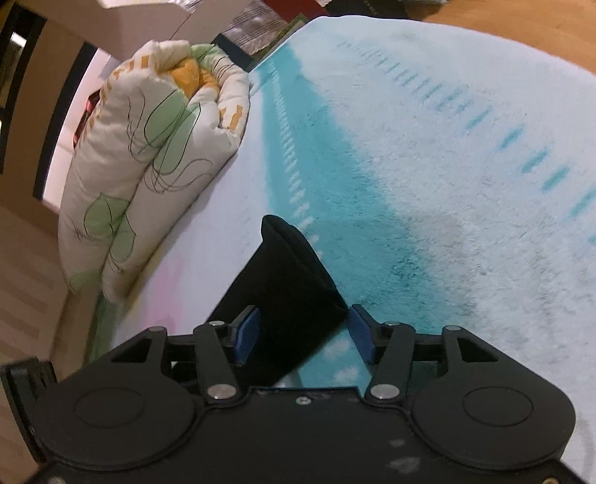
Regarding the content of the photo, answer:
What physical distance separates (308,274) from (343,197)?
66 mm

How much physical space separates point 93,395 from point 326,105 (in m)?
0.31

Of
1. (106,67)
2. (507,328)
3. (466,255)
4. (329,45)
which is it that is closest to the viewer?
(507,328)

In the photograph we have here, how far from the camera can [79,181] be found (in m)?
0.41

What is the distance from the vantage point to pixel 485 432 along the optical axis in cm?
3.7

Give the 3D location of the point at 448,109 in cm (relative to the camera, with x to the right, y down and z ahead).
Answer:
(10.2, -9.7, 16.0)

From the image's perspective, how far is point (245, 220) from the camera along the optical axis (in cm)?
29.7

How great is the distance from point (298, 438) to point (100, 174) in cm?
54.3

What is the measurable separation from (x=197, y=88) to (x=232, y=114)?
18.0cm

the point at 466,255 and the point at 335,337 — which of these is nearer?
the point at 466,255

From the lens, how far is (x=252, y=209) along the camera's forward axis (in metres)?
0.30

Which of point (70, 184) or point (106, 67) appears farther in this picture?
point (106, 67)

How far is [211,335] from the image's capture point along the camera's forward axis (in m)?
0.08

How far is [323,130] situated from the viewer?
0.26 m

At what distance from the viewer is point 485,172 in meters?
0.13

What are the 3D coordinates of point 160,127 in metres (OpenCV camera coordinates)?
(-0.239, -0.201, 0.390)

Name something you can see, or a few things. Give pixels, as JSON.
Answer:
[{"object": "pants", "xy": [290, 276]}]

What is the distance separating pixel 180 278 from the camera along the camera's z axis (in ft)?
1.24
